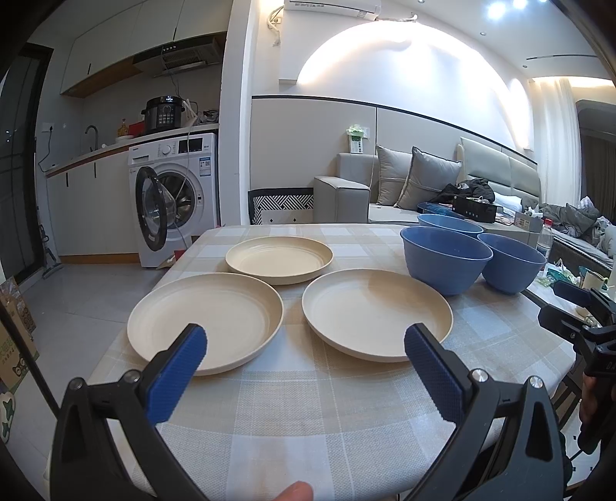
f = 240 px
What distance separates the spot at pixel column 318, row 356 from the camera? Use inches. That's 9.2 inches.
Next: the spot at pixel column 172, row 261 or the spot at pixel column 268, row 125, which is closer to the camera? The spot at pixel column 172, row 261 is nearer.
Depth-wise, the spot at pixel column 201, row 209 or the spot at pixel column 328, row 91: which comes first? Looks like the spot at pixel column 201, row 209.
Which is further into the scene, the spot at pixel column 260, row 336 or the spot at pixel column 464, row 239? My answer is the spot at pixel column 464, row 239.
